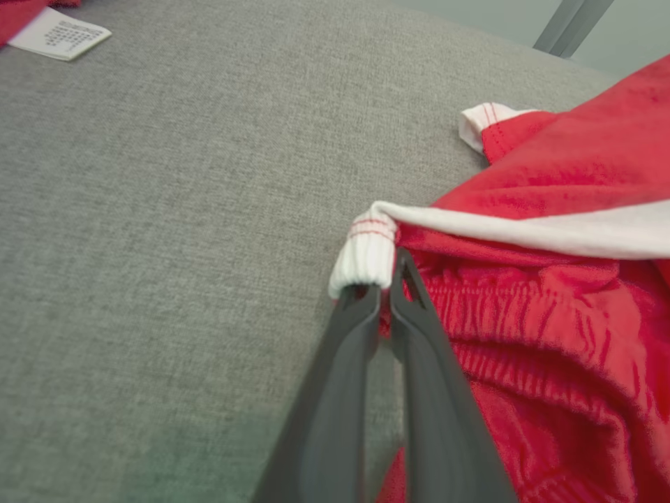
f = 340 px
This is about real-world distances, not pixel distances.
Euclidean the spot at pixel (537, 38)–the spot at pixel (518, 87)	42.0cm
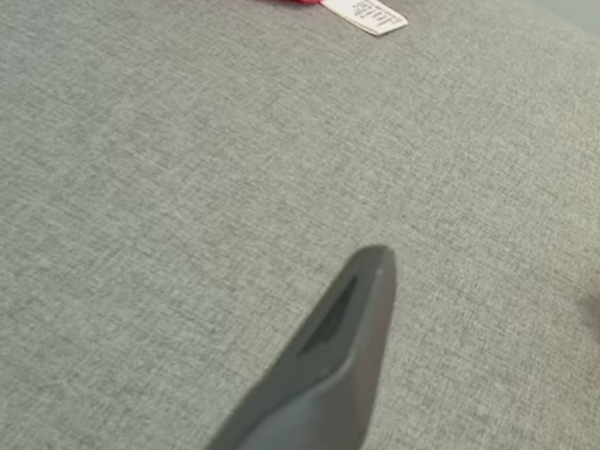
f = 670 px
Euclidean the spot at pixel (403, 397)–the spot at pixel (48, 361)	8.6cm
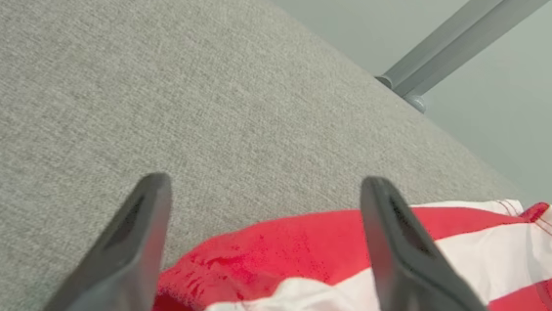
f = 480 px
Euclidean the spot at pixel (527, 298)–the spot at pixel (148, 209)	26.4cm
